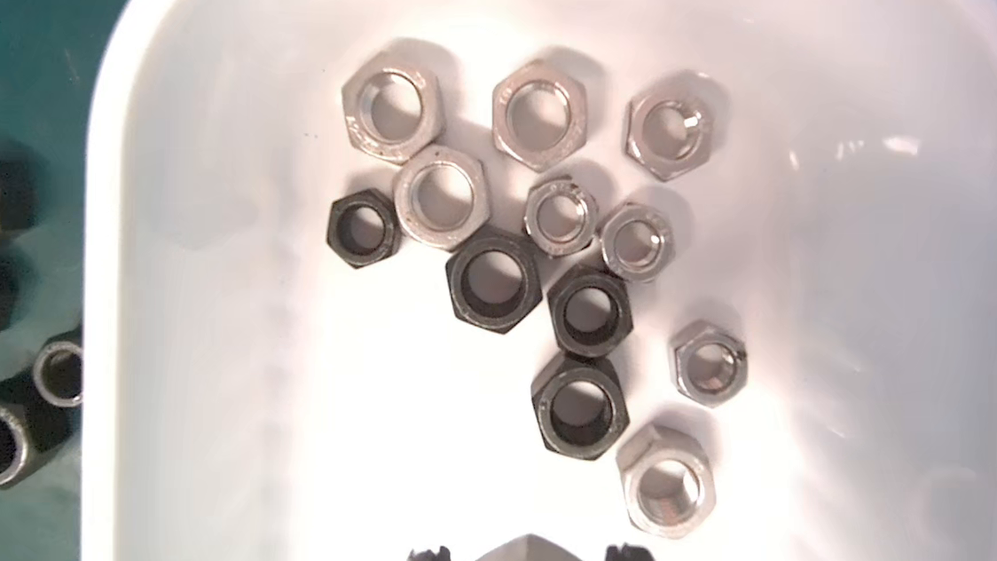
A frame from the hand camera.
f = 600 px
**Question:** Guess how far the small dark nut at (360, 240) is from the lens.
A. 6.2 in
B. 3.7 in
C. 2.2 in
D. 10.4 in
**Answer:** A

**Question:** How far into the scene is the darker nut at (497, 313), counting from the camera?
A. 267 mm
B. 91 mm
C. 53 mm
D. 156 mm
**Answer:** D

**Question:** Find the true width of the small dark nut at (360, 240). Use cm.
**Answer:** 1.9 cm.

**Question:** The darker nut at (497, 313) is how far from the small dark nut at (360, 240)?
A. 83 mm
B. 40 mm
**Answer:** B

